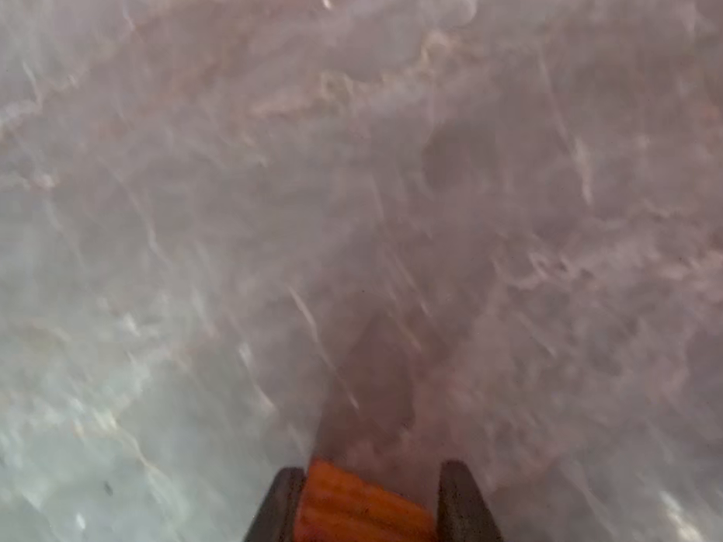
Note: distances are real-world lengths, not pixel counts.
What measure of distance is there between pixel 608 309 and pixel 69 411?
4.50 inches

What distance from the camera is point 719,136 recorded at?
0.330 ft

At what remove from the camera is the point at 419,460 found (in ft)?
0.36

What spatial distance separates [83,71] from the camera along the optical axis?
0.12 meters

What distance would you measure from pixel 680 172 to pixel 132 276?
0.12 m

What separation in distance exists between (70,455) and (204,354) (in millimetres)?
36

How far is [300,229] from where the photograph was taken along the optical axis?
0.11 m

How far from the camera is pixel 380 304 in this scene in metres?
0.11

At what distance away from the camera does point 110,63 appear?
0.12m

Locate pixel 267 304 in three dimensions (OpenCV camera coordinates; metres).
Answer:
(-0.020, 0.006, 0.112)

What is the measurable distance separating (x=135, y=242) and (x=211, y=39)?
0.148ft

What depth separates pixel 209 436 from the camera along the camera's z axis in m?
0.11

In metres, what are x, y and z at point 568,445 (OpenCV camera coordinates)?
(0.040, 0.031, 0.106)

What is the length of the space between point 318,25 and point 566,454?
0.316ft

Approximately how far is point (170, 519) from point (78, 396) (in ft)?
0.10

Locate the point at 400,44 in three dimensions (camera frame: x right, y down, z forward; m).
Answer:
(0.008, -0.045, 0.107)

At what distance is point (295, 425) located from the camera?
11.2 centimetres

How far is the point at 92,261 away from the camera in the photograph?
0.12 metres
